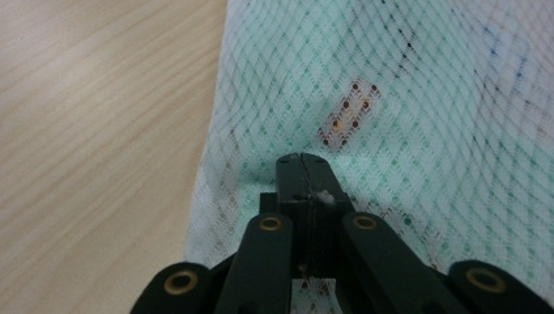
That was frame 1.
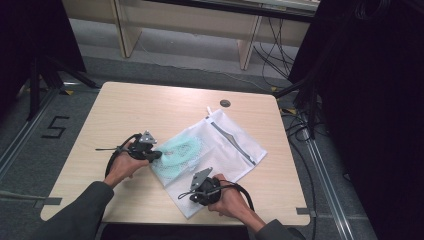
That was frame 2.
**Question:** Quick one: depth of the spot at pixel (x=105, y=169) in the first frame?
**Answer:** approximately 0.128 metres

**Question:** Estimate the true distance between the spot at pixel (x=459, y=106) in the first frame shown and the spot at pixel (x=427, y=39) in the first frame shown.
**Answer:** approximately 0.041 metres

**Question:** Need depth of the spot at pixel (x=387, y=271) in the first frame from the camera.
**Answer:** approximately 0.054 metres

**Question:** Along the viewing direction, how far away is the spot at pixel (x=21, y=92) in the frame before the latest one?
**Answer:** approximately 0.145 metres

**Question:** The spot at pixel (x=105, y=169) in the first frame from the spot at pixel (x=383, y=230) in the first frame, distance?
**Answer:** approximately 0.121 metres

